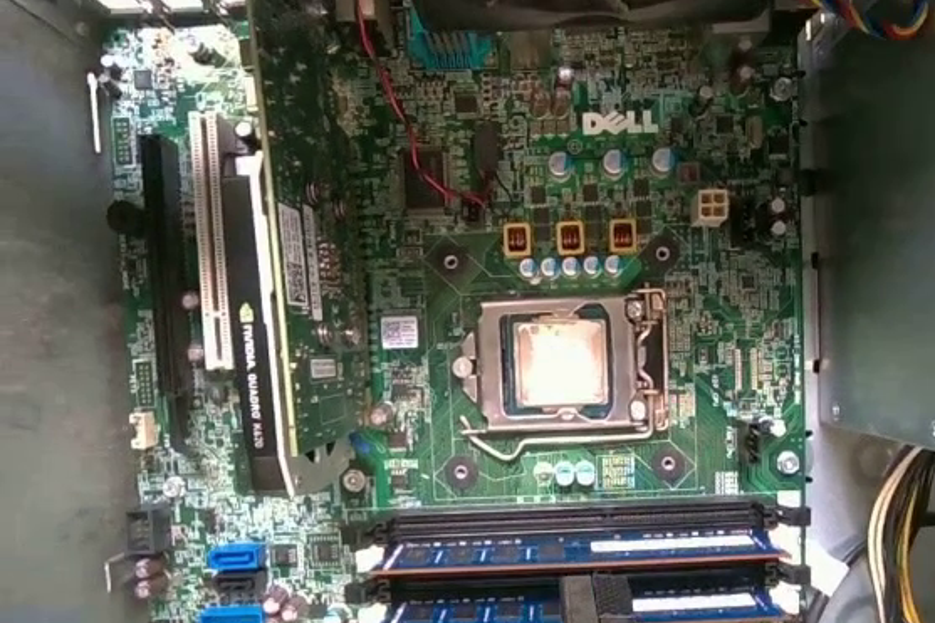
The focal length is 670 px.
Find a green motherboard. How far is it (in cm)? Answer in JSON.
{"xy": [621, 163], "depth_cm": 22.7}
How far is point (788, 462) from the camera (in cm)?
23.9
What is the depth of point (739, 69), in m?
0.223
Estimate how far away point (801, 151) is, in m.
0.242
